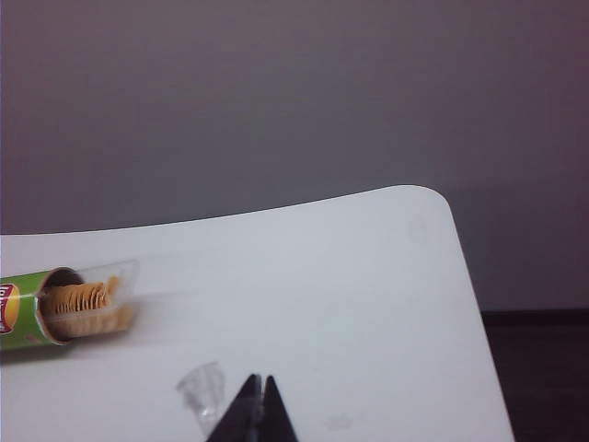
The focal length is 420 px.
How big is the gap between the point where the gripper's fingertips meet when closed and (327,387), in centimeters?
23.2

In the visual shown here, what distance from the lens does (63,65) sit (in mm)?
773

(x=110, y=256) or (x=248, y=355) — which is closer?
(x=248, y=355)

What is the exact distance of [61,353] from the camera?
15.14 inches

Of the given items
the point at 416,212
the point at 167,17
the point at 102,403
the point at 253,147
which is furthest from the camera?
the point at 253,147

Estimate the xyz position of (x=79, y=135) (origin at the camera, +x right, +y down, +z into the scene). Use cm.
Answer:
(-45.0, -17.1, 86.1)

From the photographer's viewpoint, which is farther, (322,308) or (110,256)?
(110,256)

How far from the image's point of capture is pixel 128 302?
0.420m

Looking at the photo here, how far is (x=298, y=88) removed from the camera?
751 mm

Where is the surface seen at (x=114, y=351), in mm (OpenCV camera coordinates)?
(-165, 117, 375)

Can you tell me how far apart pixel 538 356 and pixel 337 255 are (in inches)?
39.09

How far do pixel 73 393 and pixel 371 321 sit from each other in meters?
0.253

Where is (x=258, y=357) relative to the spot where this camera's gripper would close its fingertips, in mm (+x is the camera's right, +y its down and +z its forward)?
(-25, 75, 245)

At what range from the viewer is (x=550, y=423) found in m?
1.003

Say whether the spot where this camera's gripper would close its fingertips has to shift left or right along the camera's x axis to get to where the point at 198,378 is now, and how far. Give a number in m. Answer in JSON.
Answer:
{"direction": "left", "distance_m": 0.072}

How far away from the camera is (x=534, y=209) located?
2.788ft

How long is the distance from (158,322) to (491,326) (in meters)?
1.062

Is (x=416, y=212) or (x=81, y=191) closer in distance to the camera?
(x=416, y=212)

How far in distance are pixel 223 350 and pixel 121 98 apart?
62.6 cm

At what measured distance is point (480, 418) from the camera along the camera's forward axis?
27.2 centimetres

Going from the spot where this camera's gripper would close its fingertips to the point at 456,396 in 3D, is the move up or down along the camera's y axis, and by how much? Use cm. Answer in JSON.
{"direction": "down", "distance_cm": 8.3}

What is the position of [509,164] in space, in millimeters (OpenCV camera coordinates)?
(394, -104, 792)

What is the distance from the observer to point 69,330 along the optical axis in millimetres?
368

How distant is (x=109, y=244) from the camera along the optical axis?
0.505 meters

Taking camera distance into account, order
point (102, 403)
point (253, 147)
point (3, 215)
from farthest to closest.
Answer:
point (3, 215) → point (253, 147) → point (102, 403)

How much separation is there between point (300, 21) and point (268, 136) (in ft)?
0.709

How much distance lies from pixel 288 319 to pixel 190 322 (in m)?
0.093
